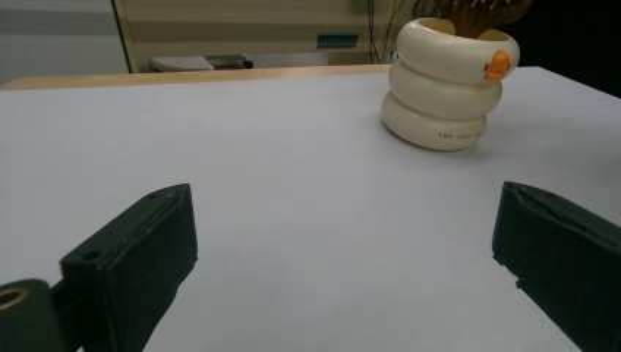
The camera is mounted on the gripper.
Which of these is closer to the viewer: the surface at (240, 18) or the surface at (240, 109)?
surface at (240, 109)

Which of these is closer to the viewer: the surface at (536, 132) or the surface at (437, 188)?
surface at (437, 188)

Which of these is closer to the viewer: the surface at (289, 143) or the surface at (12, 74)?
surface at (289, 143)

Tell me the distance between the camera and the surface at (158, 131). Use cm. Just the number.
28.2

